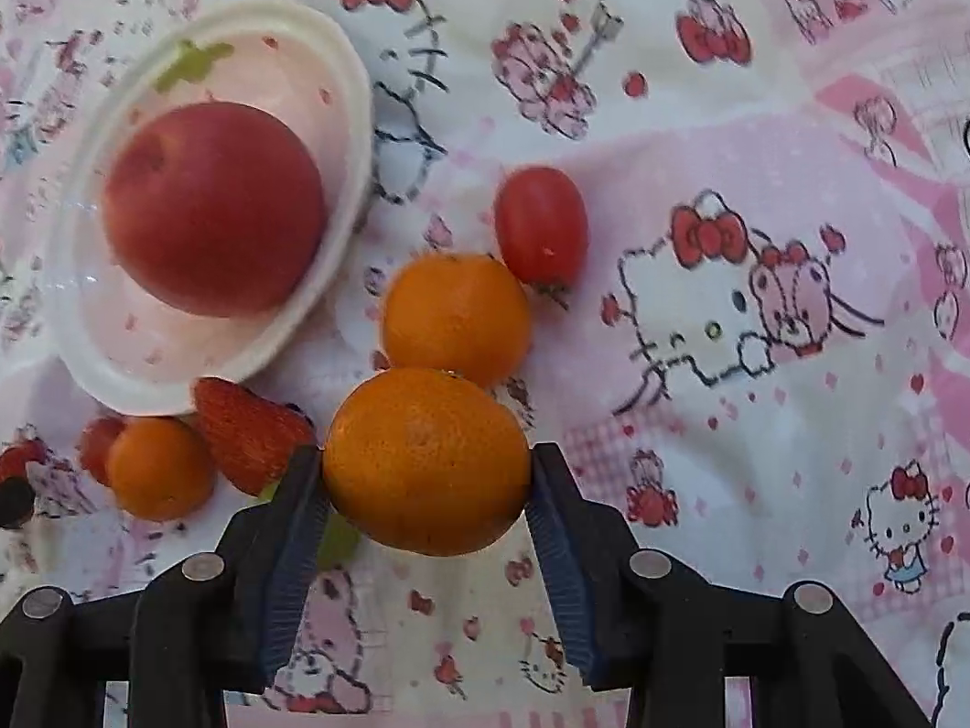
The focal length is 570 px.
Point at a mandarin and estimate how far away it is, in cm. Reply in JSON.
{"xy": [425, 459], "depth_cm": 10.2}
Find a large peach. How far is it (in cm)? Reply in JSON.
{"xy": [217, 209], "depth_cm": 17.0}
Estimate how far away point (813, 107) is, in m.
0.14
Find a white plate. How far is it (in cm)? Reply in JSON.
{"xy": [349, 92], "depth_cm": 20.5}
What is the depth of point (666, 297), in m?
0.15
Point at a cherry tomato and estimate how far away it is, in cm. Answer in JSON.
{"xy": [540, 223], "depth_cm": 15.6}
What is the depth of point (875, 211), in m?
0.12
